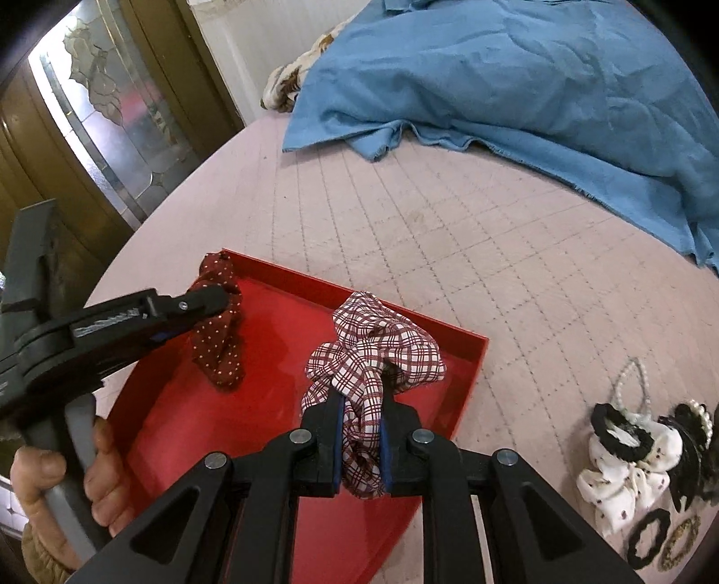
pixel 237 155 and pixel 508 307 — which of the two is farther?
pixel 237 155

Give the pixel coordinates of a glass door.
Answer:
[103, 121]

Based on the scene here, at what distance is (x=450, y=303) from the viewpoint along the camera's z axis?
201mm

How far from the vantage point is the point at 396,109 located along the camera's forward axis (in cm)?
32.9

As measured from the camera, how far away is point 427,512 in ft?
0.17

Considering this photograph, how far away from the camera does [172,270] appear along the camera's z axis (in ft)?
1.01

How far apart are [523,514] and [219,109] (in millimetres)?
1192

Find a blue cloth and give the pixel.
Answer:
(516, 76)

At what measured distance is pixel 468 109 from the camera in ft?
0.92

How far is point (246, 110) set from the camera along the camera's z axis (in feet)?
2.67

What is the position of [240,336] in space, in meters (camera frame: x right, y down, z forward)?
(-0.095, 0.022, 0.217)

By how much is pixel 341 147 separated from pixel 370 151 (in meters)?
0.07

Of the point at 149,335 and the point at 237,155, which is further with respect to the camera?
the point at 237,155

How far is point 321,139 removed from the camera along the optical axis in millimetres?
361

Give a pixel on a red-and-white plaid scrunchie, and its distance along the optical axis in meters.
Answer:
(372, 350), 0.118 meters

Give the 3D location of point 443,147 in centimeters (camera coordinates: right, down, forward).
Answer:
(12.8, -23.4, 33.2)

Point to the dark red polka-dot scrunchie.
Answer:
(219, 332)

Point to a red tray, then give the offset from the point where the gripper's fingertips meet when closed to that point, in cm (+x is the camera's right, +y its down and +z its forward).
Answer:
(189, 431), offset (-13.4, 6.1, 4.8)

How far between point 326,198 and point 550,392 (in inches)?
11.66

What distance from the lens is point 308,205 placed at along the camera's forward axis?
30.4 centimetres

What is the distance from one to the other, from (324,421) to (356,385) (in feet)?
0.07

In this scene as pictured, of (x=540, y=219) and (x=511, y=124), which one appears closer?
(x=540, y=219)
